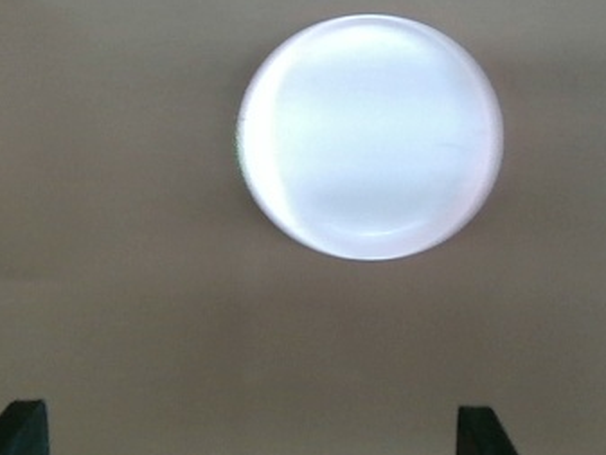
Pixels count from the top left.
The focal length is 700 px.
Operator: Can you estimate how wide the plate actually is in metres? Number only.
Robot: 0.193
